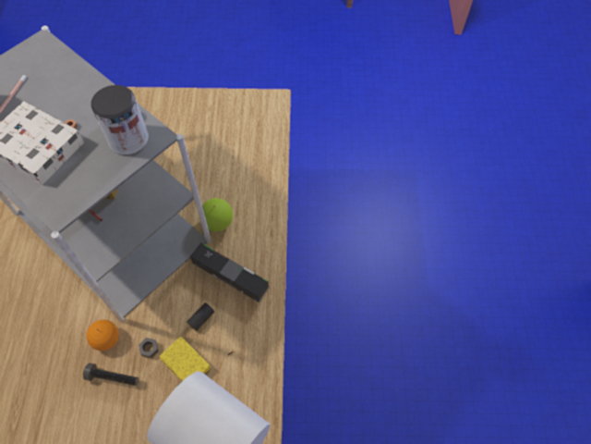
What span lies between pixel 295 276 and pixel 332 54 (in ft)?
3.672

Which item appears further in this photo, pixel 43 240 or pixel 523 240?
pixel 523 240

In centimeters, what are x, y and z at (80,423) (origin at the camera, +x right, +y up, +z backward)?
(-45.9, -42.9, -120.6)

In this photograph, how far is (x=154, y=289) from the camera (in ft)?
4.440

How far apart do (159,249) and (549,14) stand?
230.9 cm

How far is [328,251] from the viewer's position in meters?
2.094

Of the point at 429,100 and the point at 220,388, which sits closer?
the point at 220,388

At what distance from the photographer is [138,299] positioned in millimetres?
1338

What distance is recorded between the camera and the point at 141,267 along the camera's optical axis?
4.521 feet

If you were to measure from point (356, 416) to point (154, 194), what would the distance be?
1.022 meters

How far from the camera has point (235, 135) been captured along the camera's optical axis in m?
1.585

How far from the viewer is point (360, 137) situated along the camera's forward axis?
2.353 meters

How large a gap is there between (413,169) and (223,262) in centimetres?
117.0

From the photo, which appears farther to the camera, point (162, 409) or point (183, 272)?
point (183, 272)

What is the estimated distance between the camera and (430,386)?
185.4 cm

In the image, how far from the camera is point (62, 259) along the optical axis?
1.388 meters

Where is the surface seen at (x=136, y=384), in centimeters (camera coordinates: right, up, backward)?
(-34.6, -35.2, -122.6)
